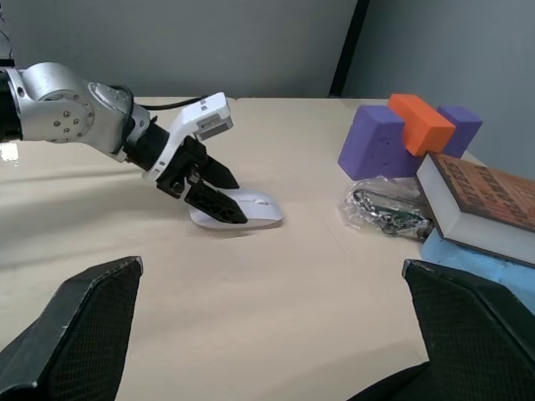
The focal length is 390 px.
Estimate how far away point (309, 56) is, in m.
0.82
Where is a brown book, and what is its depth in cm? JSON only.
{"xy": [489, 209], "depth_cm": 42.4}
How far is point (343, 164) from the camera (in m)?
0.59
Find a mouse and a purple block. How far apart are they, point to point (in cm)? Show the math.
Mouse: pixel (263, 212), depth ~ 45.7 cm
Purple block: pixel (374, 152), depth ~ 54.3 cm
Difference in the image plane ~ 18.5 cm
Depth difference = 54.3 - 45.7 = 8.6 cm
Straight-line distance = sqrt(difference in the image plane**2 + depth difference**2) = sqrt(18.5**2 + 8.6**2) = 20.4 cm
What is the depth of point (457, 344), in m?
0.08
